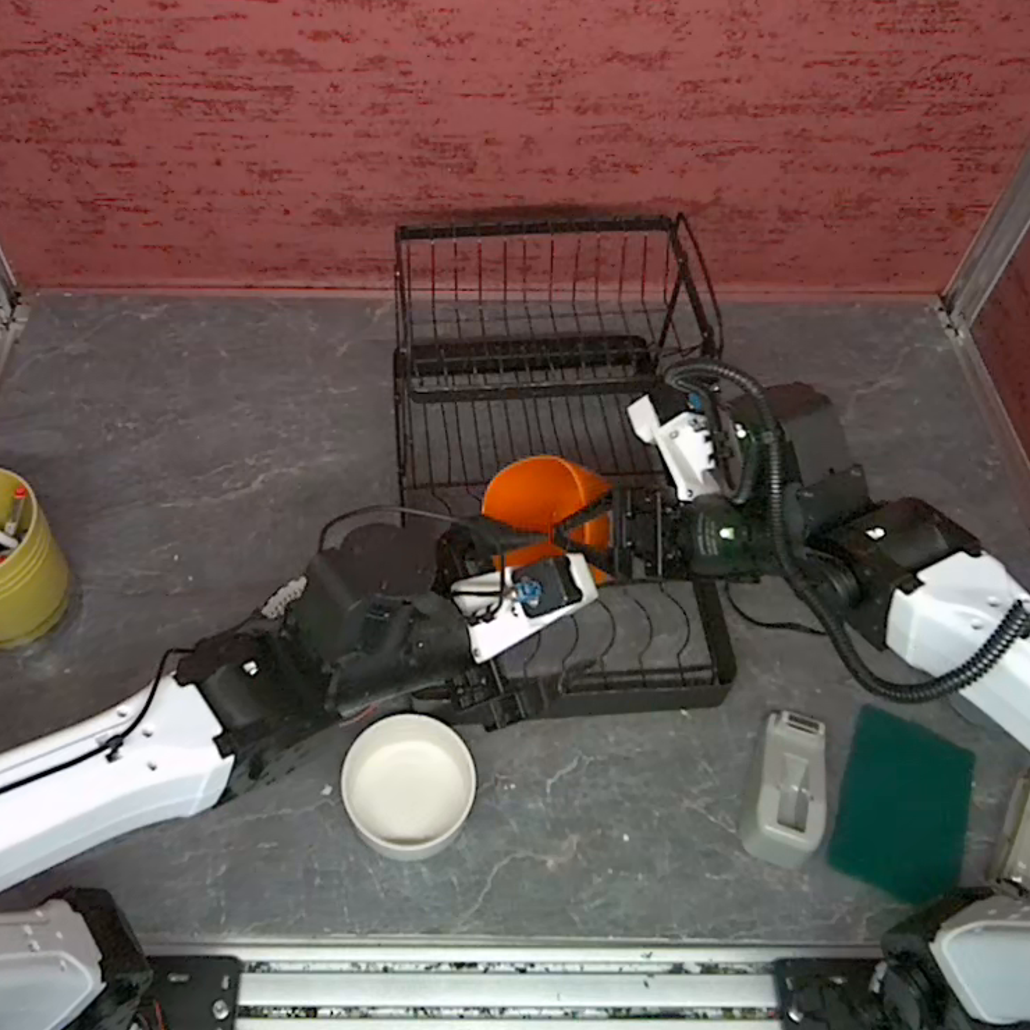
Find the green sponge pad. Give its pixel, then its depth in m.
(902, 813), 0.852 m
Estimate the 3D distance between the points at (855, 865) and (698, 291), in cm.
49.6
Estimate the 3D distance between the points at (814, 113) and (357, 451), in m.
0.606
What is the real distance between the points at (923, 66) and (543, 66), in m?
0.388
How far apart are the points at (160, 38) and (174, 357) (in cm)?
36.0
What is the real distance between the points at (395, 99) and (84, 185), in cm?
38.0
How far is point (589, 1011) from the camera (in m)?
0.766
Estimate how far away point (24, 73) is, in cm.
104.2
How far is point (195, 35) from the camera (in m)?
1.000
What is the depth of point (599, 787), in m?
0.865
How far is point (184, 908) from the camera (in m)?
0.800
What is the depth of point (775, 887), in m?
0.815
